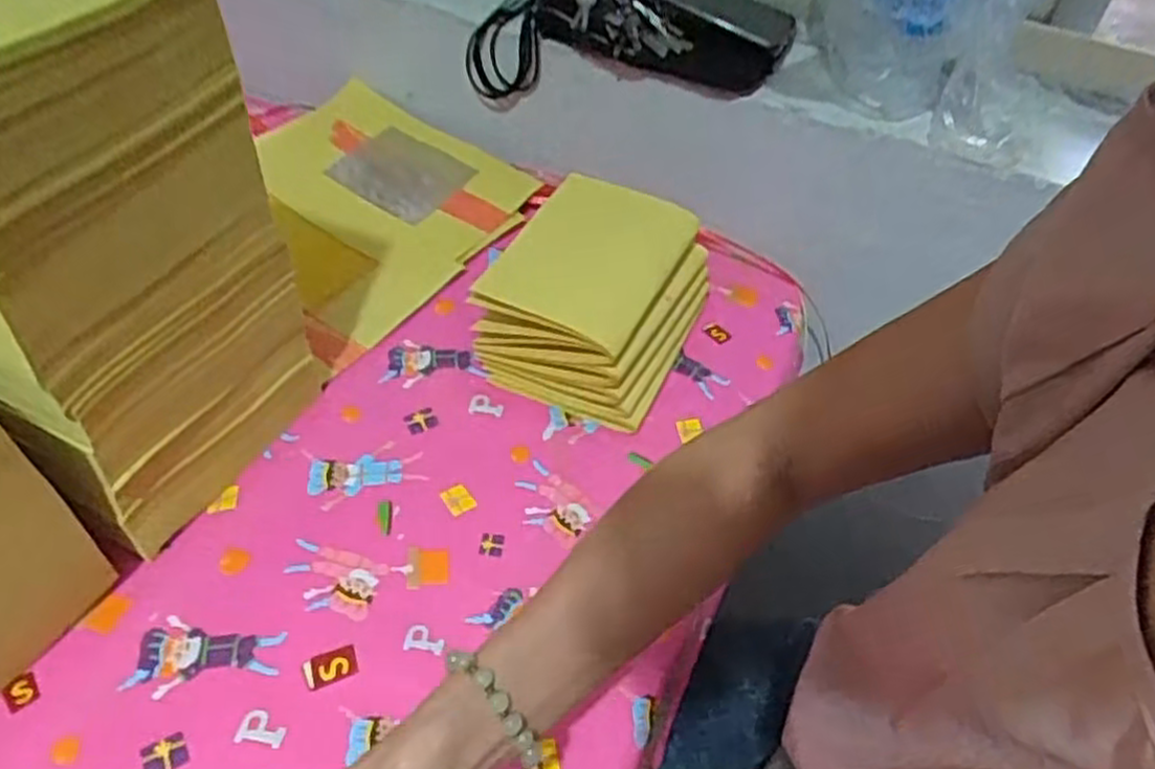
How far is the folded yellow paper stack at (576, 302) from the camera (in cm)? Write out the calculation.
Endpoints: (629, 189), (545, 403)
Real size ≈ 17.3 cm
Apparent size = sqrt((629 - 545)^2 + (403 - 189)^2) = 230 px
Focal length ≈ 820 px
Distance from the camera = focal length * real size / apparent size = 820 * 17.3 / 230 = 61.7 cm
